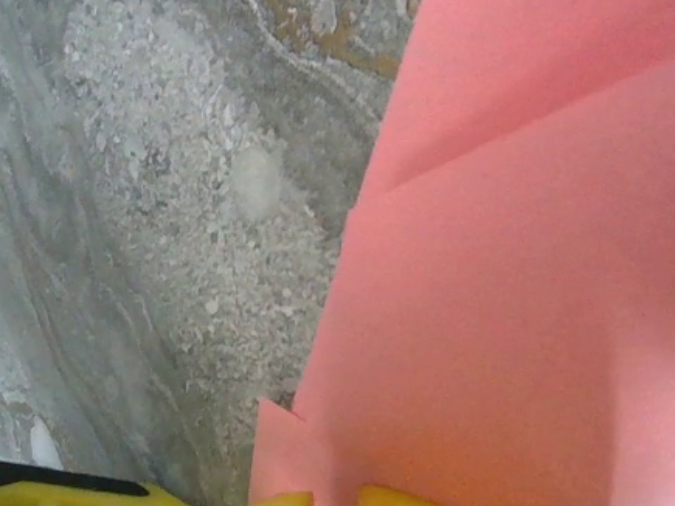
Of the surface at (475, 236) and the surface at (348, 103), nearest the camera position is the surface at (475, 236).
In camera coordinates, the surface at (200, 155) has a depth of 4.3 inches.
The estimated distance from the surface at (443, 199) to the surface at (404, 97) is 0.5 inches.
